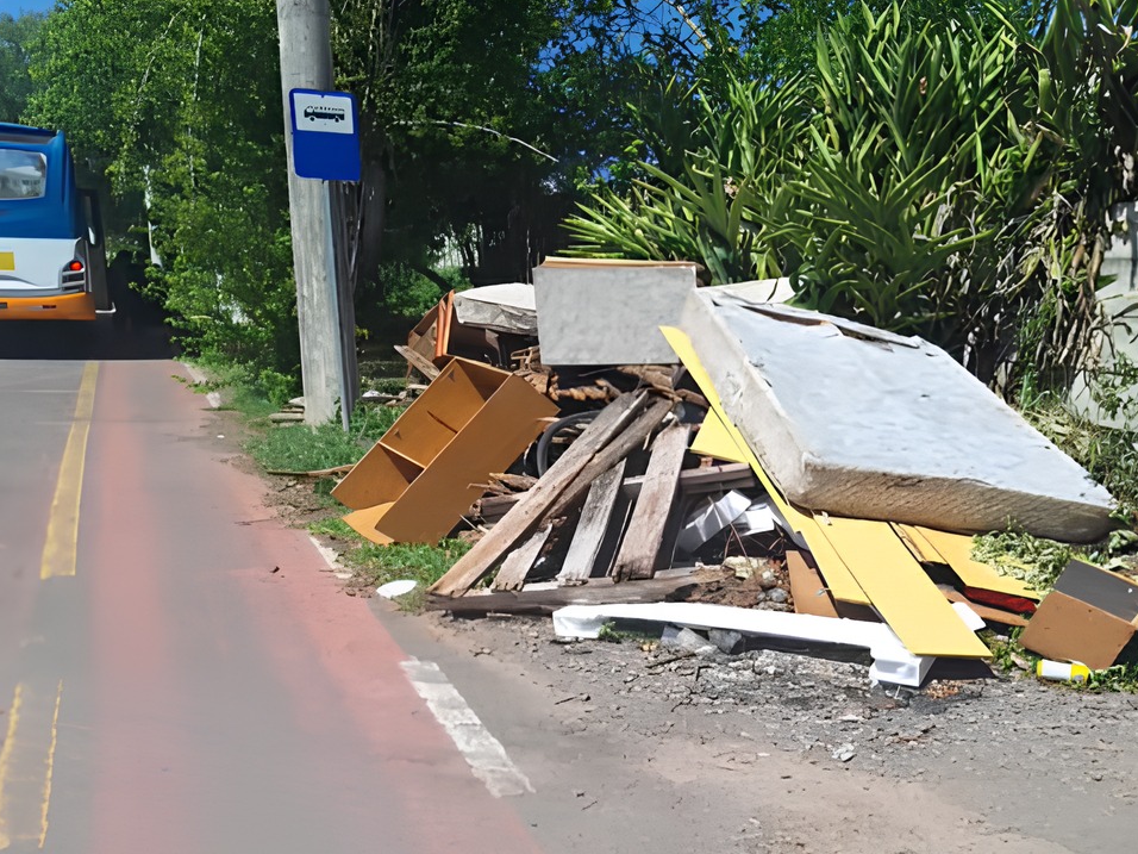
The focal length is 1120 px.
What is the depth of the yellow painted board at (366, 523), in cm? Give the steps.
Edge pixels: (344, 516), (394, 541)
Physical size ≈ 32.9 cm
Size in the image = √((394 - 344)² + (541 - 516)²) = 56 px
Depth = focal length × physical size / size in the image = 1120 × 32.9 / 56 = 658.0 cm
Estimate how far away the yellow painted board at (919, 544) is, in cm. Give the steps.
Edge pixels: (892, 524), (947, 563)
Physical size ≈ 31.5 cm
Size in the image = √((947 - 892)² + (563 - 524)²) = 67 px
Depth = focal length × physical size / size in the image = 1120 × 31.5 / 67 = 526.6 cm
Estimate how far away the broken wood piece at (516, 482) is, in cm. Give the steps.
Edge pixels: (488, 483), (537, 483)
Physical size ≈ 29.0 cm
Size in the image = 537 - 488 = 49 px
Depth = focal length × physical size / size in the image = 1120 × 29.0 / 49 = 662.9 cm
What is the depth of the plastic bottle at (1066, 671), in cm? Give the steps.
Edge pixels: (1035, 669), (1091, 674)
Physical size ≈ 23.1 cm
Size in the image = √((1091 - 1035)² + (674 - 669)²) = 56 px
Depth = focal length × physical size / size in the image = 1120 × 23.1 / 56 = 462.0 cm
